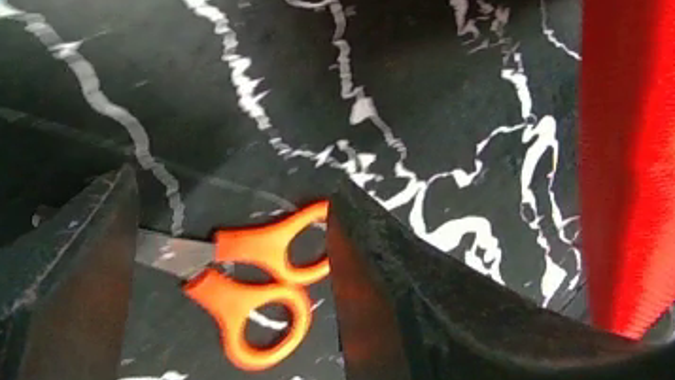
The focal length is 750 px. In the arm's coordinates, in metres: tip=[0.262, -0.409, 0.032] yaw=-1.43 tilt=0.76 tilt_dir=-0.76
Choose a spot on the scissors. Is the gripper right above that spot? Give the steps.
Scissors: at (259, 246)
Going straight down, the gripper lands at: (190, 159)
Offset right in the picture ≈ 0.018 m
Offset up in the picture ≈ -0.030 m
Picture right, in the arm's axes = (cos(yaw), sin(yaw)) = (cos(-1.43), sin(-1.43)) = (0.140, -0.990)
Picture up, in the arm's axes = (-sin(yaw), cos(yaw)) = (0.990, 0.140)
Move = offset right × picture right + offset up × picture up = 0.018 × (0.140, -0.990) + (-0.030) × (0.990, 0.140) = (-0.027, -0.022) m
New position = tip + move = (0.262, -0.409) + (-0.027, -0.022) = (0.235, -0.431) m
Length of the move = √((-0.027)² + (-0.022)²) = 0.035 m
Lined up (within 0.02 m)? 0.035 ≥ 0.02, so no
